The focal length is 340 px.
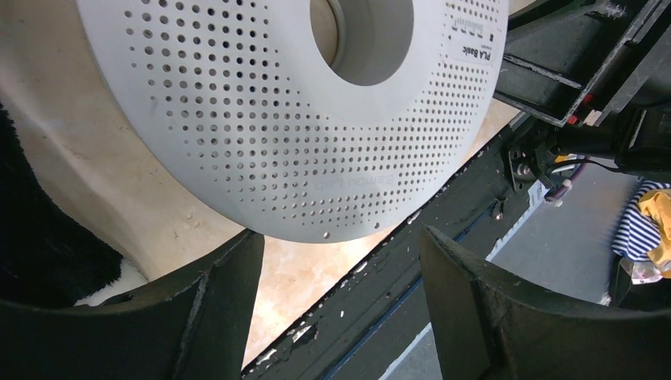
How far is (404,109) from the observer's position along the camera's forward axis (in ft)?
0.544

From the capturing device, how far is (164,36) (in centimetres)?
10.4

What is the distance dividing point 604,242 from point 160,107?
0.713 meters

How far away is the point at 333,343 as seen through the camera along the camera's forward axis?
0.273 meters

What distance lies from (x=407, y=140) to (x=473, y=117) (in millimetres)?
49

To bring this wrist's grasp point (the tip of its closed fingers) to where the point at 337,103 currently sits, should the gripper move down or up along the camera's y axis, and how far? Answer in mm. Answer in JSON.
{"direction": "up", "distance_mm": 56}

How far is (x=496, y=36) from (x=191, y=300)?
19.4 centimetres

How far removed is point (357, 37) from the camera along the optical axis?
0.627 feet

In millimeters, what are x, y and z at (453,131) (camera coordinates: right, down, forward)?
(62, -32, 188)

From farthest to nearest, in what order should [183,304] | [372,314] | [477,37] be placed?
[372,314] → [477,37] → [183,304]

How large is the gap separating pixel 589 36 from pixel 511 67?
0.135 feet

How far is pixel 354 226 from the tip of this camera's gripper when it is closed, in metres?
0.021

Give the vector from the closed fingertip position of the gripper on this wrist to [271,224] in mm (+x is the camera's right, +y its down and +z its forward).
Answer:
(-29, -5, -7)

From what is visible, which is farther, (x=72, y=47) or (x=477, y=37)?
(x=477, y=37)

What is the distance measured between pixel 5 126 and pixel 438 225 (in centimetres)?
28.9

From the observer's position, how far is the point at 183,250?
0.189 meters

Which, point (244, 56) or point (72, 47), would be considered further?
point (72, 47)

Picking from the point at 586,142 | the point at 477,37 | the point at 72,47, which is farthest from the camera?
the point at 586,142

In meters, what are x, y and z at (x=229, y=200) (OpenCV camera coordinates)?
(-0.043, 0.004, 0.130)

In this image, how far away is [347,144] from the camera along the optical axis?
15.3cm

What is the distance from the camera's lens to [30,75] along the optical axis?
136 mm

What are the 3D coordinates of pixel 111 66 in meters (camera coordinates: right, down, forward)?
(-0.067, -0.036, 0.099)

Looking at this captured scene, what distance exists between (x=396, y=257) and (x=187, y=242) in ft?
0.553

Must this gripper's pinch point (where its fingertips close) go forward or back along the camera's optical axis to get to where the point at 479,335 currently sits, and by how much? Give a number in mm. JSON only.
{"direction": "back", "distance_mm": 65}

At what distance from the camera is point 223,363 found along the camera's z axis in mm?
101

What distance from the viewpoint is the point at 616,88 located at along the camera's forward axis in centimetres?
19.1

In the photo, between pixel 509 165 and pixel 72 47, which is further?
pixel 509 165
